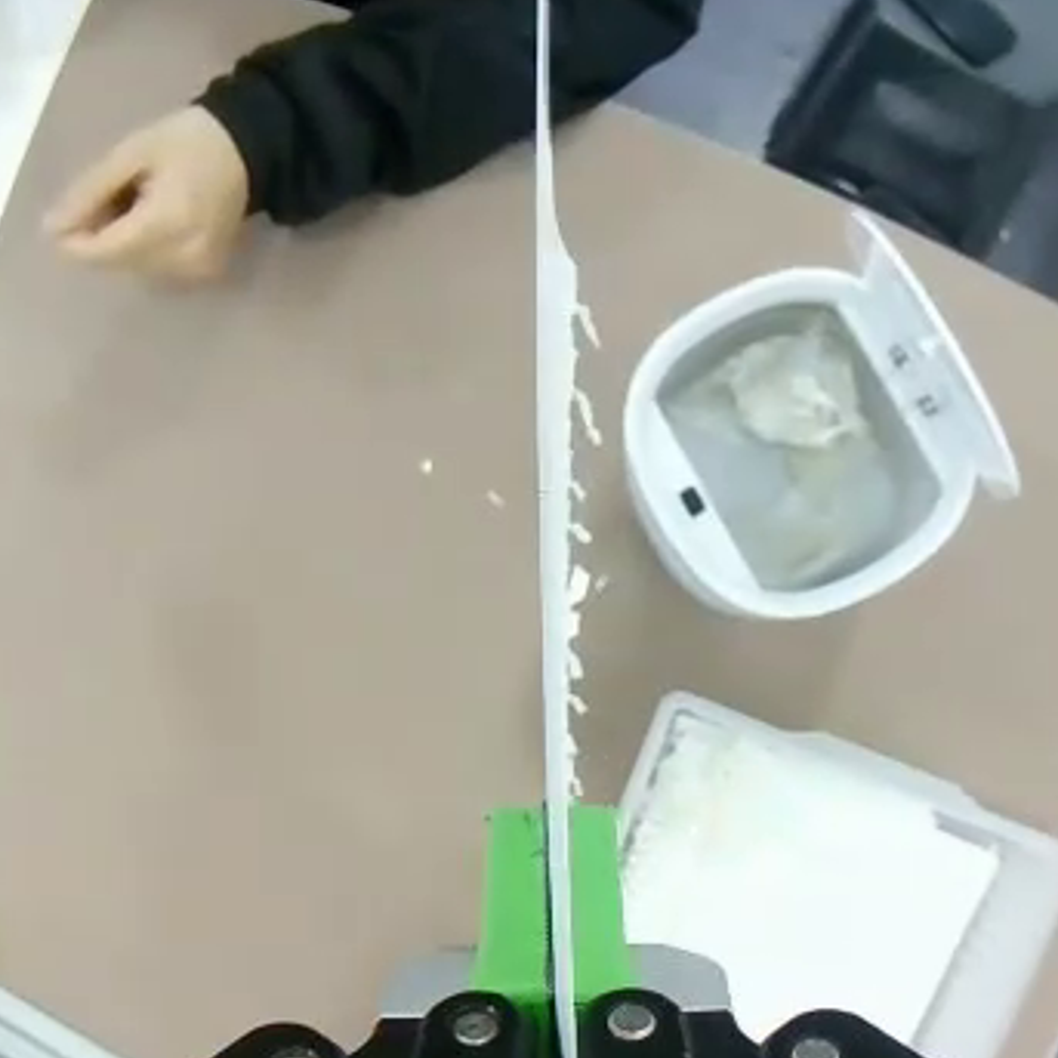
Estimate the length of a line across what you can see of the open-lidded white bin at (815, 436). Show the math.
True size ≈ 13.3 cm
Edges: (717, 298), (889, 583)
Apparent size = √((889 − 717)² + (583 − 298)²) = 333 px
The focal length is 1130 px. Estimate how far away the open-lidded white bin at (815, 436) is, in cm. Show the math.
Distance = focal length × true size ÷ apparent size = 1130 × 13.3 ÷ 333 = 45.1 cm
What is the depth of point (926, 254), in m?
0.572
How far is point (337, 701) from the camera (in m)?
0.564
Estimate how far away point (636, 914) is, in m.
0.541
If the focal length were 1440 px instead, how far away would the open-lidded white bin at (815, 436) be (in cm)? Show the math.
Distance = focal length × true size ÷ apparent size = 1440 × 13.3 ÷ 333 = 57.5 cm
